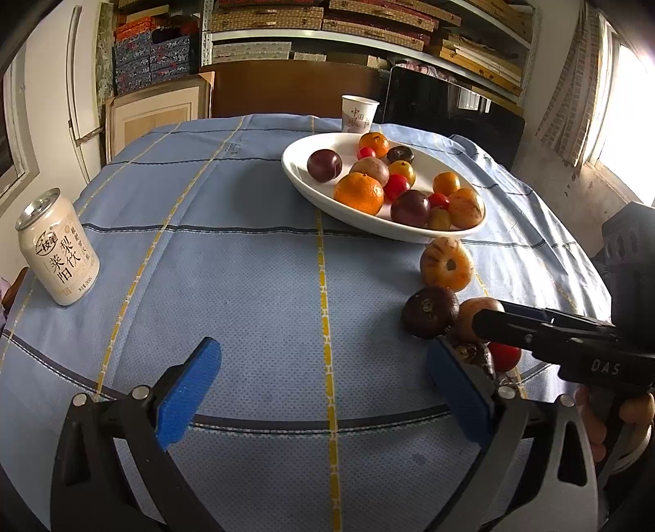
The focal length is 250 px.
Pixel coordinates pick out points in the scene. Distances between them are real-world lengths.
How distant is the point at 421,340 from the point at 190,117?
1320mm

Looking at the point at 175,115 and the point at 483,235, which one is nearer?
the point at 483,235

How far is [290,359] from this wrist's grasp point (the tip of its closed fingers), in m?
0.035

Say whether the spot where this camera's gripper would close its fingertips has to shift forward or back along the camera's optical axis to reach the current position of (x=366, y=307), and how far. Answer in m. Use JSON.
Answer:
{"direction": "forward", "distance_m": 0.052}

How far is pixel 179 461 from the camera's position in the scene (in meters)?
0.092

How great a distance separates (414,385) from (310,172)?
0.796 ft

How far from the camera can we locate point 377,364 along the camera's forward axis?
0.153 metres

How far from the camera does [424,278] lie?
7.76 inches

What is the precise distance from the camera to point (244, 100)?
99.7cm

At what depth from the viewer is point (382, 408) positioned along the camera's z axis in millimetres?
132

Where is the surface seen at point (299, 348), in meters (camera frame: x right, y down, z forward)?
(-0.016, 0.050, 0.155)

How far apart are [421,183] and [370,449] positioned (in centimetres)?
33.8

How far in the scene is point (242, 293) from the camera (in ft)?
0.583

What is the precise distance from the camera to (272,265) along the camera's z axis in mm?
199

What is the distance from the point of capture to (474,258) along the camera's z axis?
0.241 metres

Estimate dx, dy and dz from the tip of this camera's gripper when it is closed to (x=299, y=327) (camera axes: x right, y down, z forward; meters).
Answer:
(-0.017, 0.004, 0.035)

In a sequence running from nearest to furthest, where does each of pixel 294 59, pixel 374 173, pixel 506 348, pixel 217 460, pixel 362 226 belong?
pixel 217 460 < pixel 506 348 < pixel 362 226 < pixel 374 173 < pixel 294 59

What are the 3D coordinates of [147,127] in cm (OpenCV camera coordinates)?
(-90.2, -73.0, 89.4)

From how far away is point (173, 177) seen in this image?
0.927ft

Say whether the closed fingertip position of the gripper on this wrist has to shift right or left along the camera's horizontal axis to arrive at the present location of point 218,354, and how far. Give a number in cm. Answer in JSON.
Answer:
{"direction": "left", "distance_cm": 5.0}

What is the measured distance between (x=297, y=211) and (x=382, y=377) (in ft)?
0.583

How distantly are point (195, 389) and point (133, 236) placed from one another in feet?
0.673

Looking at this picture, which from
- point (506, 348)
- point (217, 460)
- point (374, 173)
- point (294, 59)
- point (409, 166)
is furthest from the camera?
point (294, 59)

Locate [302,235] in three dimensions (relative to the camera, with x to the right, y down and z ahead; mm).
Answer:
(-20, -32, 228)

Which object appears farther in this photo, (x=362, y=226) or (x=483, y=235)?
(x=483, y=235)

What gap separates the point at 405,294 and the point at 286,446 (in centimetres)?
14.2

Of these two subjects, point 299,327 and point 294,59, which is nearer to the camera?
point 299,327
